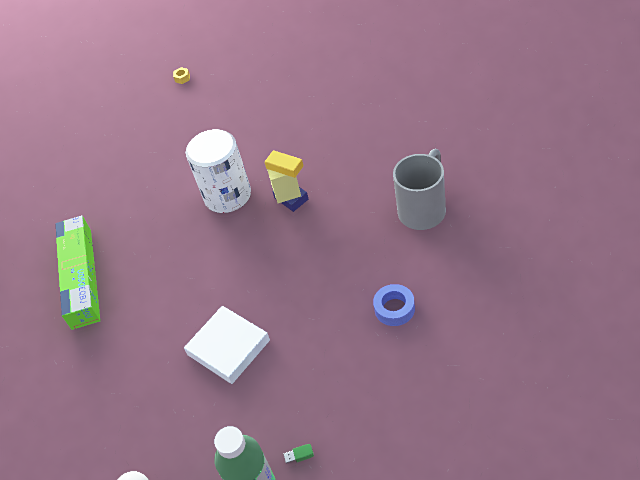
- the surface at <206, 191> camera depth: 123.1 centimeters
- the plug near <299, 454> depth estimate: 99.9 centimeters
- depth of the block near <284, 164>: 119.3 centimeters
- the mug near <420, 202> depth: 114.6 centimeters
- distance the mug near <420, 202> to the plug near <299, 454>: 37.5 centimeters
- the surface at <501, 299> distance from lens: 110.1 centimeters
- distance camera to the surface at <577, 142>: 125.0 centimeters
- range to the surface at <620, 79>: 131.7 centimeters
